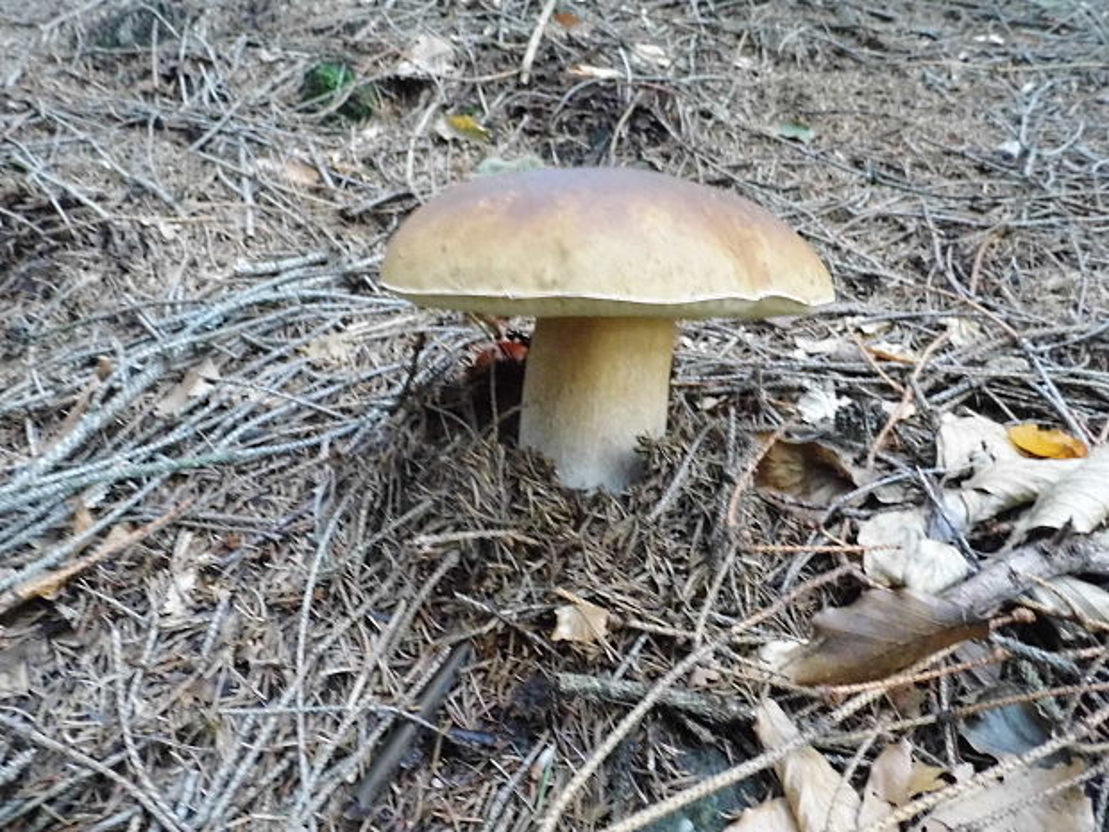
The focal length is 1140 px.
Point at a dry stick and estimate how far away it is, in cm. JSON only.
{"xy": [303, 637], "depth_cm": 34.0}
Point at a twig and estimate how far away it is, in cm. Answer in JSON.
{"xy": [666, 698], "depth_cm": 31.7}
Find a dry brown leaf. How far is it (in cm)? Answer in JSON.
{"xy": [879, 637], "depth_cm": 32.6}
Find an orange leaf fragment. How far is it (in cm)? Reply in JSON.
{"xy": [1047, 442], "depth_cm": 41.7}
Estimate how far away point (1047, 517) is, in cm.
35.7
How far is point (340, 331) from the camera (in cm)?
51.7
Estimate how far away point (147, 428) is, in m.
0.43
